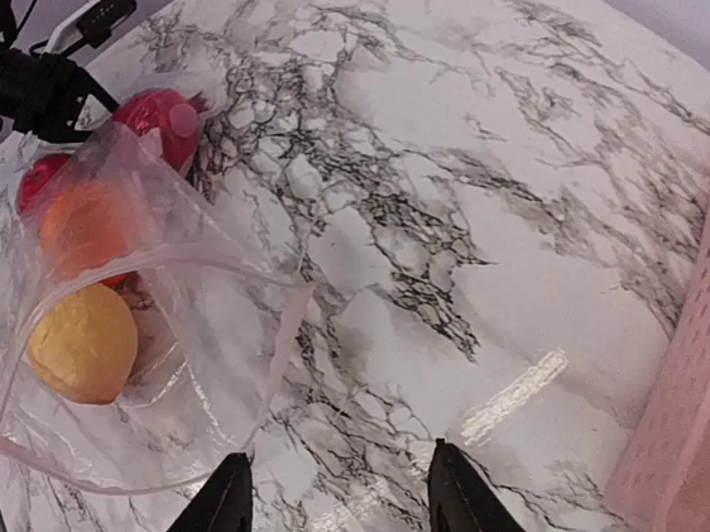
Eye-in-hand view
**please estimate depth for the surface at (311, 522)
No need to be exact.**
Roughly 21 centimeters

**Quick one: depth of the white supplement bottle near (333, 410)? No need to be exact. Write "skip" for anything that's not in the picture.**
skip

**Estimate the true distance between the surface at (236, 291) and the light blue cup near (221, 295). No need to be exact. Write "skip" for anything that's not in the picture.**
skip

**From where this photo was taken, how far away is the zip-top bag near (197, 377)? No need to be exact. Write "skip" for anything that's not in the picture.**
Roughly 25 centimeters

